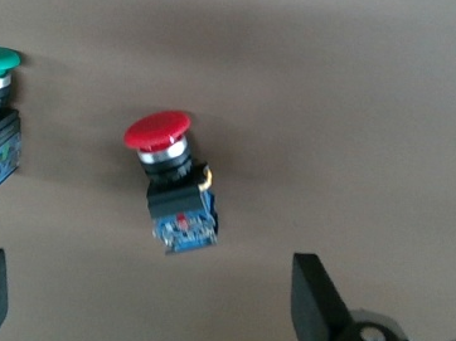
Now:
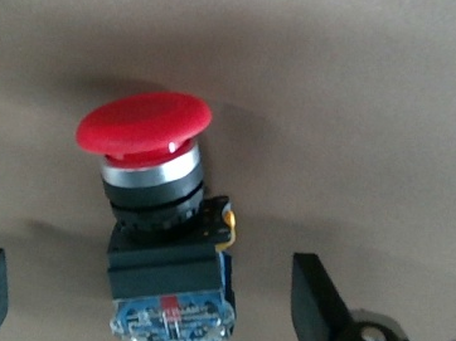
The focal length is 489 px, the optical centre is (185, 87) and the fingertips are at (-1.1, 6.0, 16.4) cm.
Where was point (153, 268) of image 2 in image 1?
[170, 202]
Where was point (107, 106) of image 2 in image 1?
[137, 122]
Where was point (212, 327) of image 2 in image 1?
[204, 229]
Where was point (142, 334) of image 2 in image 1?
[169, 236]
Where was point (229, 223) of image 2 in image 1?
[207, 175]
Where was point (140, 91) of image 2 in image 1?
[153, 111]
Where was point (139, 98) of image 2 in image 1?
[152, 117]
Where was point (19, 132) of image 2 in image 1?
[92, 141]
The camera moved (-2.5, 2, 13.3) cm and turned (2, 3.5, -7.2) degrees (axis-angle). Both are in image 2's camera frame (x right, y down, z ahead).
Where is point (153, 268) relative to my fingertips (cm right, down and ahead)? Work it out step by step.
In image 1: (170, 202)
Lens distortion: small
Without the rotation = (170, 202) rotated by (-2, -3.5, 7.2) degrees = (124, 216)
Shift in y = 216 - 268 = -52 px
Pixels from centre = 216 - 87 = 129 px
Depth = (focal length × move down - pixels from centre × move ahead) / shift = (489 × 2 - 129 × 13.3) / (-52) = (978 - 1715.7) / (-52) = -737.7 / (-52) = 14.2 cm
Right of the camera = (x - centre x) × depth / focal length = (153 - 185) × 14.2 / 489 = -0.9 cm
Down from the camera = (y - centre y) × depth / focal length = (268 - 87) × 14.2 / 489 = 5.3 cm
From the fingertips = (right, down, depth) - fingertips = (-0.9, 5.3, 14.2) - (-1.1, 6.0, 16.4) = (0.2, -0.7, -2.2) cm
Would closing now pinch that exact spot? yes
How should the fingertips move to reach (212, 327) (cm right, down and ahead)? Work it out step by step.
In image 1: (204, 229)
Lens distortion: small
Without the rotation = (204, 229) rotated by (-2, -3.5, 7.2) degrees = (155, 247)
Shift in y = 247 - 327 = -80 px
Pixels from centre = 247 - 87 = 160 px
Depth = (focal length × move down - pixels from centre × move ahead) / shift = (489 × 2 - 160 × 13.3) / (-80) = (978 - 2128) / (-80) = -1150 / (-80) = 14.4 cm
Right of the camera = (x - centre x) × depth / focal length = (212 - 185) × 14.4 / 489 = 0.8 cm
Down from the camera = (y - centre y) × depth / focal length = (327 - 87) × 14.4 / 489 = 7.1 cm
From the fingertips = (right, down, depth) - fingertips = (0.8, 7.1, 14.4) - (-1.1, 6.0, 16.4) = (1.9, 1.1, -2.0) cm
Would closing now pinch that exact spot? yes
